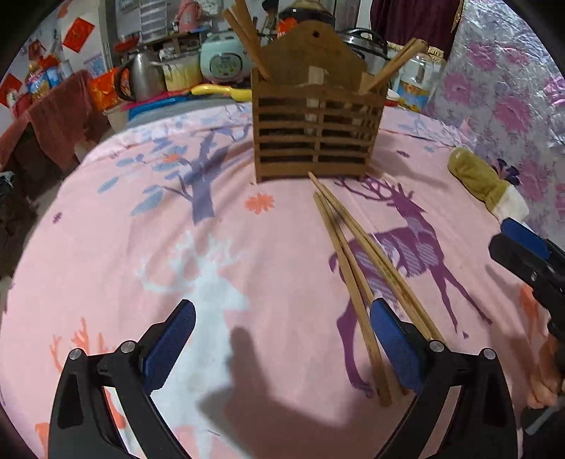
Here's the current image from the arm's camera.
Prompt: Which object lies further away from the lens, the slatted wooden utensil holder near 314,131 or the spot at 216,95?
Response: The farther one is the spot at 216,95.

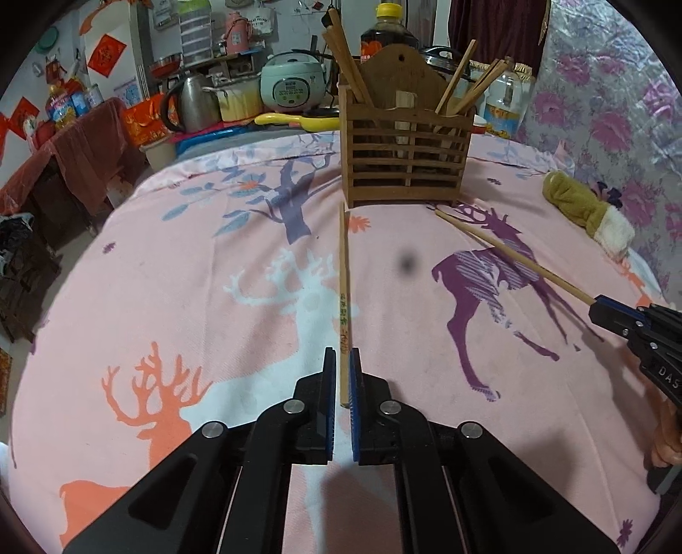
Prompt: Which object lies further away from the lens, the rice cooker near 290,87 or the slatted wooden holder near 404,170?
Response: The farther one is the rice cooker.

